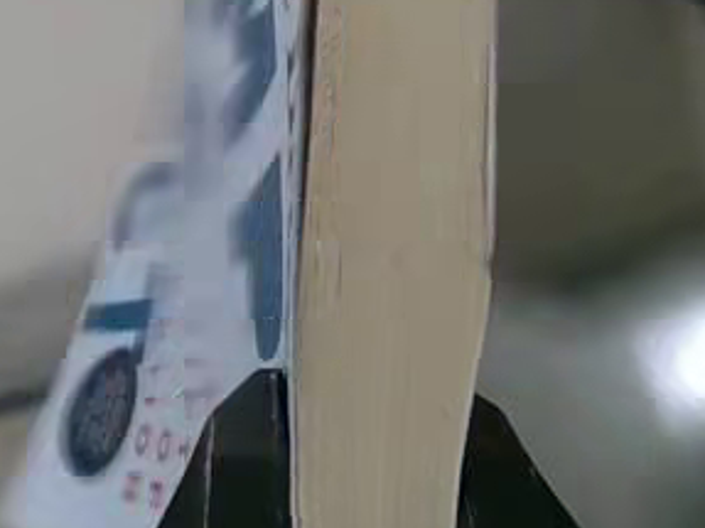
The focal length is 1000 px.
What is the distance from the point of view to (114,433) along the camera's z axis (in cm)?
18.3

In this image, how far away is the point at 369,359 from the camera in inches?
2.96

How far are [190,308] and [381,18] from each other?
0.098m

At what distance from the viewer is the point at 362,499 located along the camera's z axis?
7.4 centimetres

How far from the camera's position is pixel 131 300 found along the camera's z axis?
197 mm

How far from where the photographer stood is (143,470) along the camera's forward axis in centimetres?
16.6

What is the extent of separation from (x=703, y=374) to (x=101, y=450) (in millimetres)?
553

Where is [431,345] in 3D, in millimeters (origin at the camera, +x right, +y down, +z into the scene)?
(6, 6, 76)

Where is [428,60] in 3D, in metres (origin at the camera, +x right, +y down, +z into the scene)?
(0.006, -0.016, 0.078)

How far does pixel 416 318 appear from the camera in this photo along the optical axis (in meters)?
0.076

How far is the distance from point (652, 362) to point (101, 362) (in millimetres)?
534

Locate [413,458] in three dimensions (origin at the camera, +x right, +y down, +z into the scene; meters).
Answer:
(0.004, 0.015, 0.075)

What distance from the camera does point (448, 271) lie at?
76 mm

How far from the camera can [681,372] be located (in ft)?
2.189

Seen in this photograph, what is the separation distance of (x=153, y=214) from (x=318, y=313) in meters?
0.134

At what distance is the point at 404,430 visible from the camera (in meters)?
0.075
